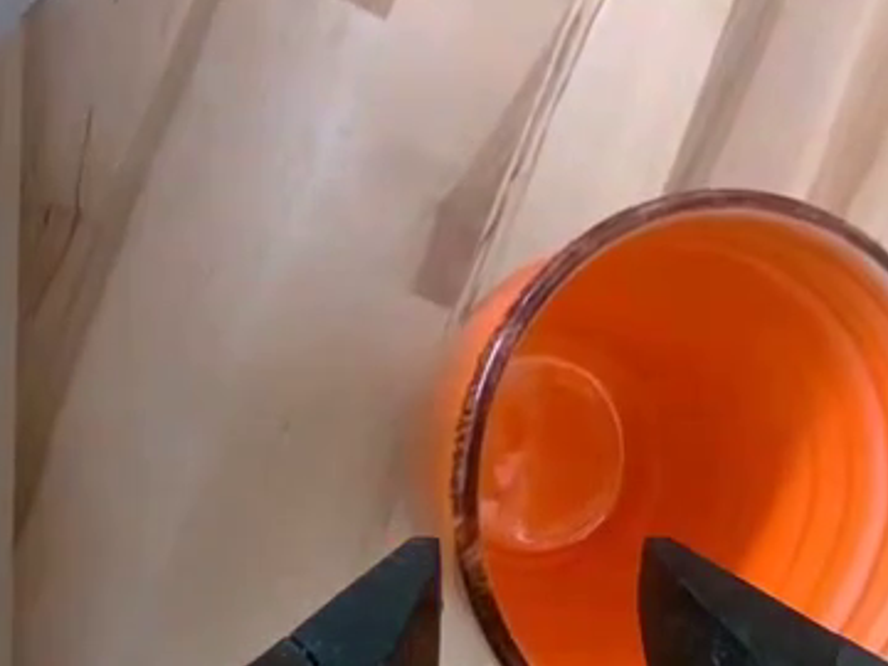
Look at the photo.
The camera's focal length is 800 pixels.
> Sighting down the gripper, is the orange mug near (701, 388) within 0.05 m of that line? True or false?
True
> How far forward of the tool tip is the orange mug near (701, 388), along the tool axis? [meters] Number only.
0.074
